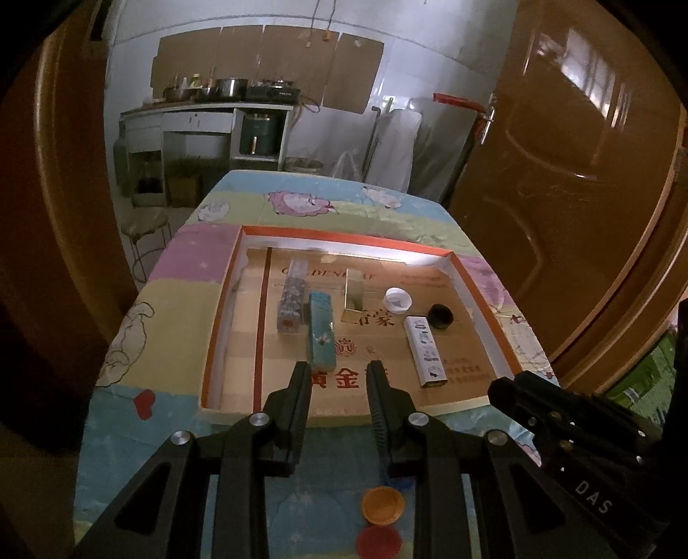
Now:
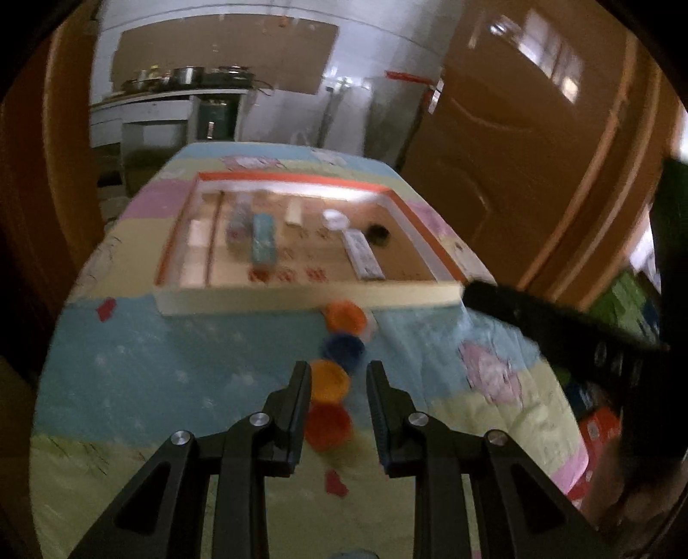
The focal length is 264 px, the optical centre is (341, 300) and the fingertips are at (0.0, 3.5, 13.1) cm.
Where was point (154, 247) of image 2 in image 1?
[193, 325]
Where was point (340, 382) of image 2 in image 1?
[395, 502]
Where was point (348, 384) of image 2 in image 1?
[402, 504]
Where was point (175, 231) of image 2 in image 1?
[219, 317]
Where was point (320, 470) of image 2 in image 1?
out of view
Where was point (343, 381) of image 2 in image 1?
[397, 501]
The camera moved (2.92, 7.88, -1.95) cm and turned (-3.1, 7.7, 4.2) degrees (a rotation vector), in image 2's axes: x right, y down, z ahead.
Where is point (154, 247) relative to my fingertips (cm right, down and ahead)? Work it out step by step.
In image 1: (193, 325)
Lens distortion: too large to triangulate
Depth by eye ≈ 22.1 cm
Right of the camera ≈ -19.5 cm
Down from the camera ≈ -5.6 cm
Offset = (right, down, depth) - fingertips = (-19.5, -5.6, 22.1) - (0.0, 3.5, 13.1) = (-19.5, -9.1, 9.0) cm
Between the fingers? no
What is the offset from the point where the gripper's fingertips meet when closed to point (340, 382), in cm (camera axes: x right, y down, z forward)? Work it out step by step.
In image 1: (395, 502)
Lens distortion: too large to triangulate
Depth by eye ≈ 17.3 cm
Right of the camera = (x - centre x) × depth / focal length = (340 - 341) × 17.3 / 264 = -0.1 cm
Down from the camera = (y - centre y) × depth / focal length = (382 - 300) × 17.3 / 264 = 5.4 cm
Offset = (right, down, depth) - fingertips = (-0.1, 5.4, 17.3) - (0.0, 3.5, 13.1) = (-0.1, 1.9, 4.2) cm
Between the fingers? no
